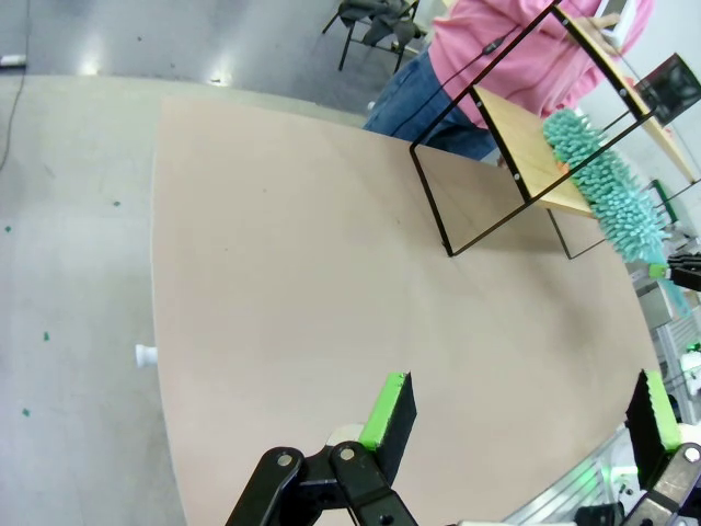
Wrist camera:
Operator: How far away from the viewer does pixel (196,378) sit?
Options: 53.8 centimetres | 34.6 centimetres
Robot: 34.6 centimetres
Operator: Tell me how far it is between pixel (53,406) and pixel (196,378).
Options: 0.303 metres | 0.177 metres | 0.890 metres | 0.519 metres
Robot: 0.890 metres
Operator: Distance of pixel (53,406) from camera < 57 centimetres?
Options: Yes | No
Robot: No
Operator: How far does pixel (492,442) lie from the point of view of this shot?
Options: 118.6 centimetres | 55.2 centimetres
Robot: 55.2 centimetres
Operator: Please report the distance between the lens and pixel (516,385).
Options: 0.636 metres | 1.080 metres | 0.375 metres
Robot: 0.636 metres
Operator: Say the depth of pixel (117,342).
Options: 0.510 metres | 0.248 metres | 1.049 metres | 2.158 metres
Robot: 1.049 metres
